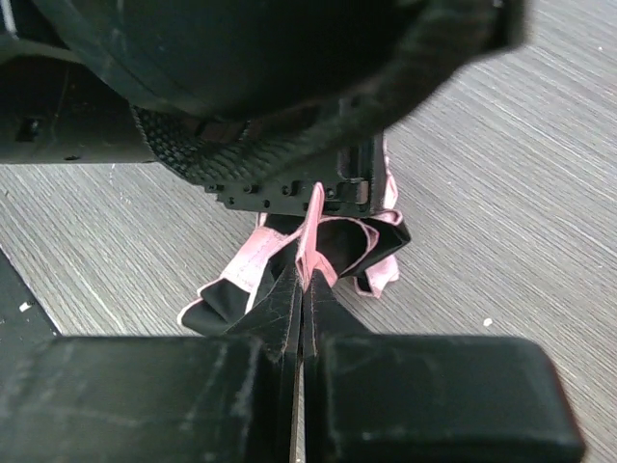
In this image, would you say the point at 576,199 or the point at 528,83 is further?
the point at 528,83

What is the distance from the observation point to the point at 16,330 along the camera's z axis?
0.762 ft

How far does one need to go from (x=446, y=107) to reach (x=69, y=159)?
267mm

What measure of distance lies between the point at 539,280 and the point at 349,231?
14.2 centimetres

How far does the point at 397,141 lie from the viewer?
27.5cm

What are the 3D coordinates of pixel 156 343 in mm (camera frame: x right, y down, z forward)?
(-14, 10, 34)

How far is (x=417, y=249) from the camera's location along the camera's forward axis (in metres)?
0.243

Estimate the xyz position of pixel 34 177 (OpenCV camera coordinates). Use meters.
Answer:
(-0.203, -0.039, 0.275)

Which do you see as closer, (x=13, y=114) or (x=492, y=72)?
(x=13, y=114)

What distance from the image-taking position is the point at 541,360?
0.110 ft

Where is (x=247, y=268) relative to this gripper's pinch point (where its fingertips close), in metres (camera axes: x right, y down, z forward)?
(-0.026, -0.001, 0.021)

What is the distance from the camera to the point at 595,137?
0.887 feet

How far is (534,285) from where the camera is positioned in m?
0.232

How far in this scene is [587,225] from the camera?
0.245m

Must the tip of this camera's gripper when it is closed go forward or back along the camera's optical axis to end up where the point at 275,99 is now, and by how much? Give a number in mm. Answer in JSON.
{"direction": "back", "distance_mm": 94}

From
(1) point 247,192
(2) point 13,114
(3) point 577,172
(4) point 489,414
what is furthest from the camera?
(3) point 577,172

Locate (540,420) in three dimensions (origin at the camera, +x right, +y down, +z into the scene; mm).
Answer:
(18, 15, 30)

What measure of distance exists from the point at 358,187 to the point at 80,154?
9.4cm

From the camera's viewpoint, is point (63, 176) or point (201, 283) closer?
point (201, 283)

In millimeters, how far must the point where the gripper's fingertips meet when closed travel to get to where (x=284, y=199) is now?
34

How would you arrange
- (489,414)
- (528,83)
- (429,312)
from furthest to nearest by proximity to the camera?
(528,83) > (429,312) > (489,414)

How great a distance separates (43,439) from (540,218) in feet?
0.922

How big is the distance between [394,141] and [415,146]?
0.016 m

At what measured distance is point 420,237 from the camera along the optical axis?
9.70 inches

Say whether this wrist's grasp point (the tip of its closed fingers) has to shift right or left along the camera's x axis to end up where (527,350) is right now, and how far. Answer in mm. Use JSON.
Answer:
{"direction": "right", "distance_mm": 23}

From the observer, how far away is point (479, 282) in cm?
23.4

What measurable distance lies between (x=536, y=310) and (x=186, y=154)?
0.223 meters
